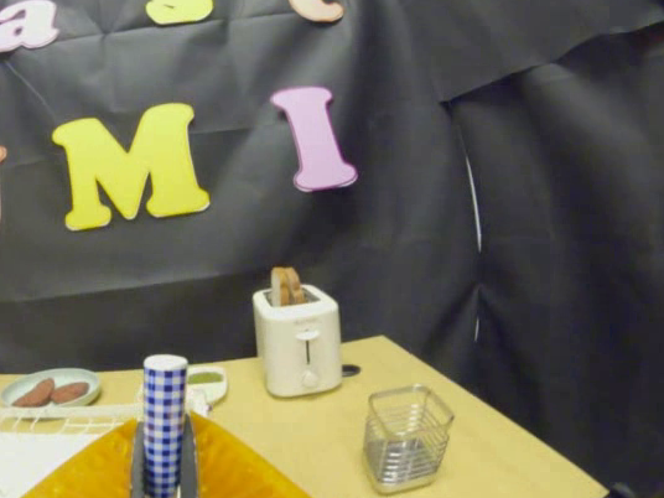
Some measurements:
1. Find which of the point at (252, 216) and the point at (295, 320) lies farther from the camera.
The point at (252, 216).
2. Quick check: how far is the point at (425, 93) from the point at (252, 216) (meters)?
0.657 m.
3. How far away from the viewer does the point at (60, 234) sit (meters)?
0.735 m.
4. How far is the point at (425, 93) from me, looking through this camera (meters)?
1.047 m.
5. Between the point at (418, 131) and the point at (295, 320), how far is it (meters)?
0.721 m.
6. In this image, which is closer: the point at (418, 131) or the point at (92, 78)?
The point at (92, 78).
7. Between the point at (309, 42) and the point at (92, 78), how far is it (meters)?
0.585 m.
